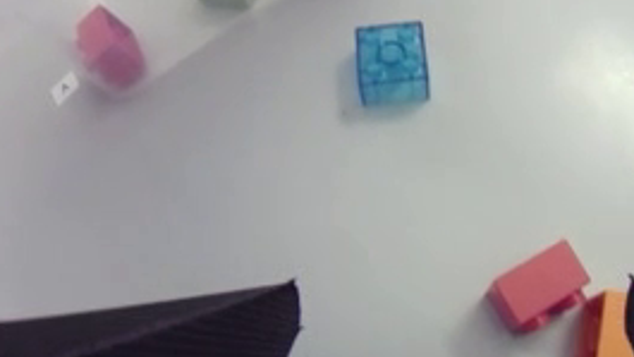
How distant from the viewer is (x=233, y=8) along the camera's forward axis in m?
0.269

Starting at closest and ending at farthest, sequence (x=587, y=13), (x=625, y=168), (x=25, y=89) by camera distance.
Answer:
(x=625, y=168), (x=587, y=13), (x=25, y=89)

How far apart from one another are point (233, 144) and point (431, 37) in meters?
0.110

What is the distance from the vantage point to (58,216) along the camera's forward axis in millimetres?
267

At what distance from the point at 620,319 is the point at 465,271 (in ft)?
0.223

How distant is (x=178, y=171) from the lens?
26.0cm

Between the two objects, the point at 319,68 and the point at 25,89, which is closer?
the point at 319,68

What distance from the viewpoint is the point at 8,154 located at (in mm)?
290

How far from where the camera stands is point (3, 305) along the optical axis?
258mm

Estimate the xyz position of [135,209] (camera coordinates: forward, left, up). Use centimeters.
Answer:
(25.8, 9.1, -1.5)

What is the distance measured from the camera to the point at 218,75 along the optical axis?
10.77 inches

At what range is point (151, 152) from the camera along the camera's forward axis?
0.267 meters

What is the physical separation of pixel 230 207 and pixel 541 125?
0.483ft

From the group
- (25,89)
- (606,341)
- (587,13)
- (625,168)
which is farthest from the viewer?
(25,89)

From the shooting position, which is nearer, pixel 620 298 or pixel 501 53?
pixel 620 298

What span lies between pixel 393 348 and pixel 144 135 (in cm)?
16.1

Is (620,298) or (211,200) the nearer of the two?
(620,298)

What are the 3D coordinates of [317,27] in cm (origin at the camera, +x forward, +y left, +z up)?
(27.2, 0.2, 7.7)

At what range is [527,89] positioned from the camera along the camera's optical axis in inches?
9.33

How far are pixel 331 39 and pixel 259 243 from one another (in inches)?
4.19

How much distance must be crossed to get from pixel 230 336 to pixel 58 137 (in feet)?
0.799

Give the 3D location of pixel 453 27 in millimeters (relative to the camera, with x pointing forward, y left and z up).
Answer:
(256, -66, 75)

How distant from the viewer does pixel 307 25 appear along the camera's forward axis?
10.76 inches
